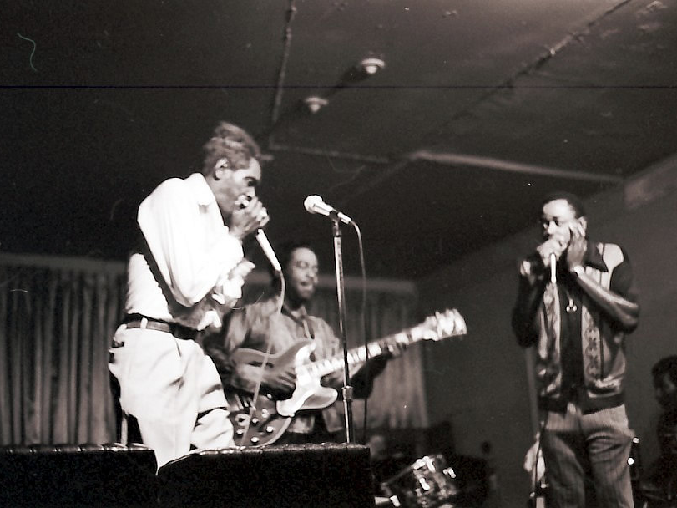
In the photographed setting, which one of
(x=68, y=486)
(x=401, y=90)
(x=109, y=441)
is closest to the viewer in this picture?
(x=68, y=486)

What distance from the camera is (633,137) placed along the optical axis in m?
2.62

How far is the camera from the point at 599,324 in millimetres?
2482

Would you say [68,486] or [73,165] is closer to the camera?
[68,486]

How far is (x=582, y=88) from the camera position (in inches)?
101

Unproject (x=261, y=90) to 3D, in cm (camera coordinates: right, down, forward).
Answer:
(-24, -51, 236)

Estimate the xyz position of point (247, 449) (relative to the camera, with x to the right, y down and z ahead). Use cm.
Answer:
(-19, 40, 154)

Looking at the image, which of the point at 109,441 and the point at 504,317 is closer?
the point at 109,441

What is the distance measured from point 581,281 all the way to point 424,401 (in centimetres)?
65

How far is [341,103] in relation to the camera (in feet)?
7.98

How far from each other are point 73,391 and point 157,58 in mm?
1001

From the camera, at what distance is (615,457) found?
2367 millimetres

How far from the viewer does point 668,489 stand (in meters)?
2.38

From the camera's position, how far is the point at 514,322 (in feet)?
8.17

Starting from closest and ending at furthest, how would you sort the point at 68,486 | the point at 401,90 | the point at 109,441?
the point at 68,486 → the point at 109,441 → the point at 401,90

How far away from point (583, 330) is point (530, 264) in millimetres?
273

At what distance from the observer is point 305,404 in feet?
7.31

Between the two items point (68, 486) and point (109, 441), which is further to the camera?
point (109, 441)

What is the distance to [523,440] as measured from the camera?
241cm

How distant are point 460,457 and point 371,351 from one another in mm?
443

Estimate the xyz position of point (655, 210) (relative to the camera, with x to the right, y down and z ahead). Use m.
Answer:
(1.09, -0.15, 2.57)

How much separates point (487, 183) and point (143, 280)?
1185 mm

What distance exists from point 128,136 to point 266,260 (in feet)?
1.84
